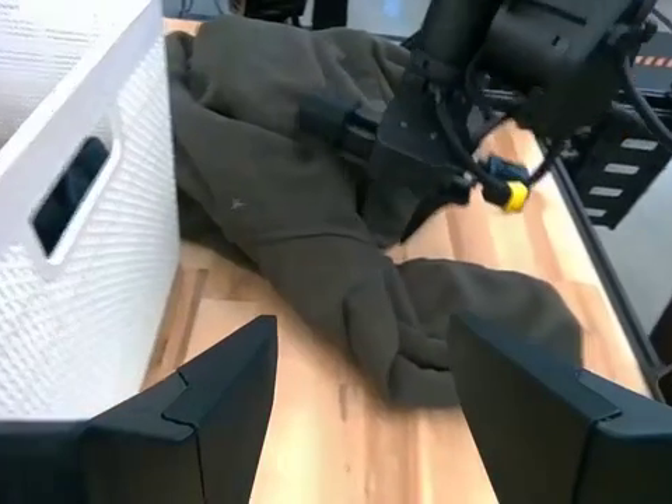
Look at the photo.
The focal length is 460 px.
(1) What's the approach distance from the fingertips to the olive-grey garment located at (268, 184), in centimetres? Answer in JSON.
Solution: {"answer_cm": 25.6}
(2) How far do I need to slide sideways to line up with the olive-grey garment located at (268, 184), in centimetres? Answer in JSON. Count right as positive.
Solution: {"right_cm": -5.6}
